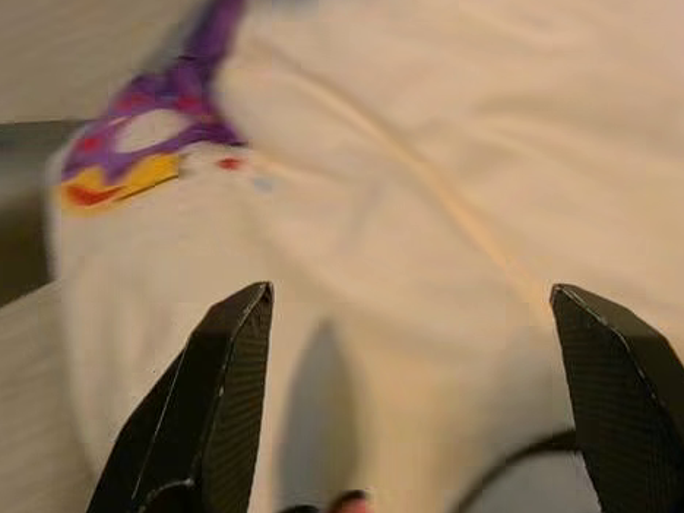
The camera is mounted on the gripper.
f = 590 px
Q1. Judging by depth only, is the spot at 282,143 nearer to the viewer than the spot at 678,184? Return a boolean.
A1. false

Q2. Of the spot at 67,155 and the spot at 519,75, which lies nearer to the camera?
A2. the spot at 519,75

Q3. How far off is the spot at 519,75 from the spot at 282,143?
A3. 7.9 cm

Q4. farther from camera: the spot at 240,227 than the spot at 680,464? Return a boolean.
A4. true

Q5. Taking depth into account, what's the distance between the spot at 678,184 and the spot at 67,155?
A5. 21.3 cm

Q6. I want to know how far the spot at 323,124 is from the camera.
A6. 19.2 cm

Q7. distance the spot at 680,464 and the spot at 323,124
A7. 14.6 cm

